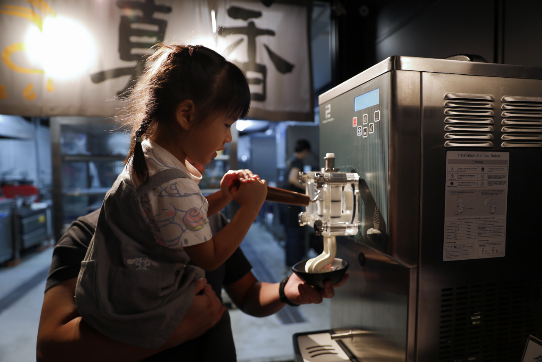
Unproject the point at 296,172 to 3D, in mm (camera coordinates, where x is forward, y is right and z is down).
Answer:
(3381, 268, -85)

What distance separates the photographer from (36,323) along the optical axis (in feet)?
8.32

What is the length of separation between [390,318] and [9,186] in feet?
18.6

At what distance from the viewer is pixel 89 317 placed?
648mm

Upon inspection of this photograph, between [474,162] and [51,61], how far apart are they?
2281mm

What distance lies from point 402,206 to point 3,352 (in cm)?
278

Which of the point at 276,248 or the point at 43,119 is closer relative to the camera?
the point at 276,248

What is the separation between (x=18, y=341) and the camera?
7.48 ft

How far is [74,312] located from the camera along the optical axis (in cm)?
73

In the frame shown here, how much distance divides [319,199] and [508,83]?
0.48 metres

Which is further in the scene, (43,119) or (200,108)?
(43,119)

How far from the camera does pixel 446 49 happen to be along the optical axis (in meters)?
1.12

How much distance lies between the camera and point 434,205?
657 millimetres

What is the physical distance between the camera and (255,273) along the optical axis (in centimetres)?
362

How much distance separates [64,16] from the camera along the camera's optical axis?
1942 millimetres

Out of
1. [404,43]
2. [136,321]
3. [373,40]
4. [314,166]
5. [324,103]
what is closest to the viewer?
[136,321]

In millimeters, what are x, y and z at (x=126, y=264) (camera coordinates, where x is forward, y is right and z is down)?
(641, -288, 166)

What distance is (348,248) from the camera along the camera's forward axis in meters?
0.91

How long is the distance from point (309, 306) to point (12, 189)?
455 centimetres

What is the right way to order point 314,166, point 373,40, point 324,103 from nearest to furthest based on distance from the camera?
1. point 324,103
2. point 373,40
3. point 314,166

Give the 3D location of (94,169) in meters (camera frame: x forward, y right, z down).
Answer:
(3.14, -1.73, -0.12)

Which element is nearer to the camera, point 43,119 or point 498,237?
point 498,237

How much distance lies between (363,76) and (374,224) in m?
0.34
